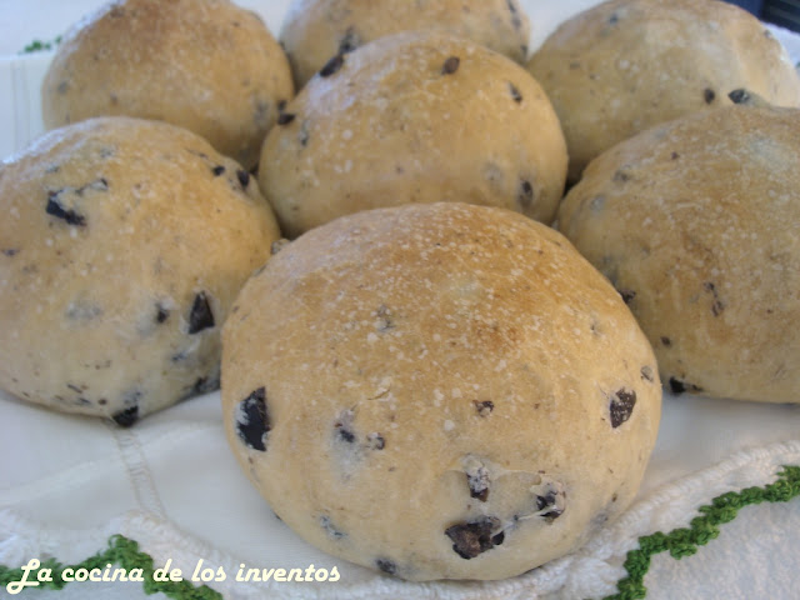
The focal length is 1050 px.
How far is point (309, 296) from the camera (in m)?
0.210
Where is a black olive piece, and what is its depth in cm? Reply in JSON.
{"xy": [254, 420], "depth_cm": 20.4}
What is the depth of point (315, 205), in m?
0.262
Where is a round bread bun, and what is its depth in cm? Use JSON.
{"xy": [440, 390], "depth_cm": 19.2}
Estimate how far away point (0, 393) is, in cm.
24.3
